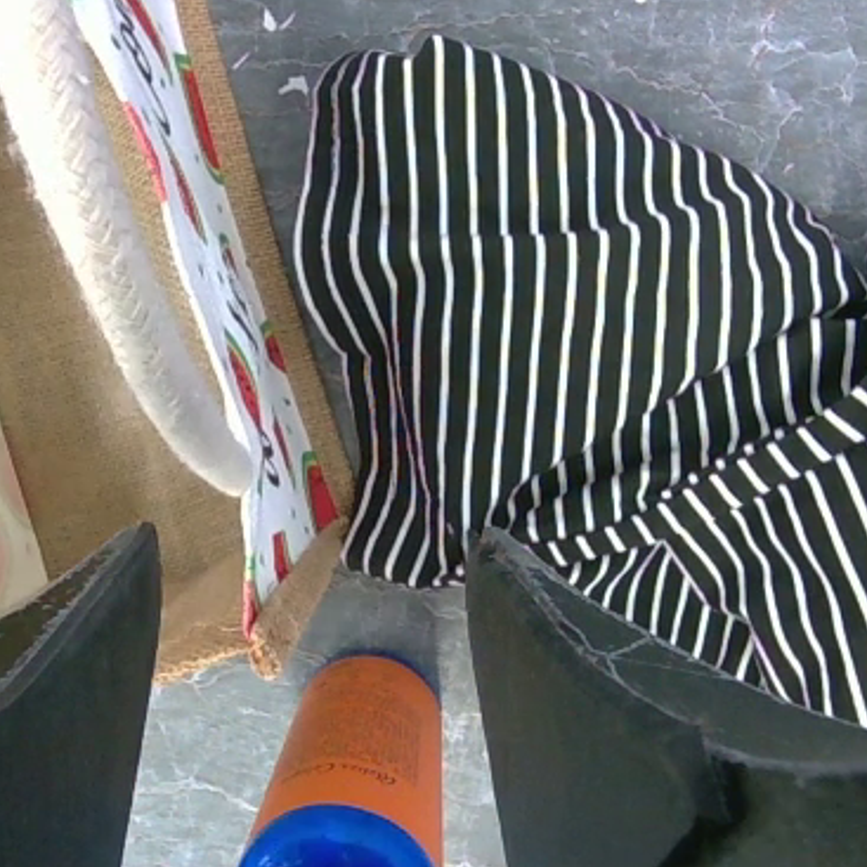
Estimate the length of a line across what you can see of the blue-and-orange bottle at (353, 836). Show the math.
Physical span ≈ 5.1 cm
Edges: (251, 836), (440, 836)
Apparent span = 440 - 251 = 189 px
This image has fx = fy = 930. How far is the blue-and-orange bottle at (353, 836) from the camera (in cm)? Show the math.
Depth = focal length * physical span / apparent span = 930 * 5.1 / 189 = 25.1 cm
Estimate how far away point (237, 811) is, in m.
0.381
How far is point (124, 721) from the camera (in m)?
0.122
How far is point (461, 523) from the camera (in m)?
0.318
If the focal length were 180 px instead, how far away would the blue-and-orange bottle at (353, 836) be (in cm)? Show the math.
Depth = focal length * physical span / apparent span = 180 * 5.1 / 189 = 4.9 cm
